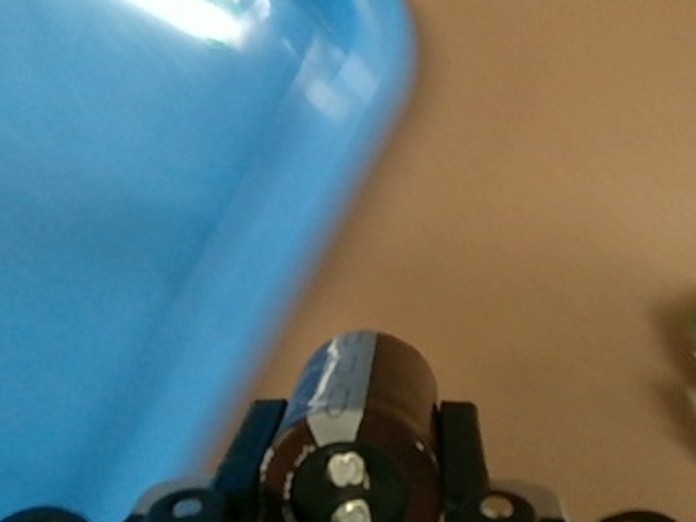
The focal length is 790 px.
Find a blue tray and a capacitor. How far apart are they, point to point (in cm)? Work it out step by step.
Blue tray: at (82, 84), depth: about 26.4 cm
Capacitor: at (352, 466), depth: about 12.8 cm
Gap across the image: about 12.8 cm
Depth gap = 26.4 - 12.8 = 13.6 cm
Straight-line distance = sqrt(gap across the image^2 + depth gap^2) = sqrt(12.8^2 + 13.6^2) = 18.7 cm
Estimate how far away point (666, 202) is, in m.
0.281
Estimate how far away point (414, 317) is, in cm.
27.9
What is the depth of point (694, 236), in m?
0.283
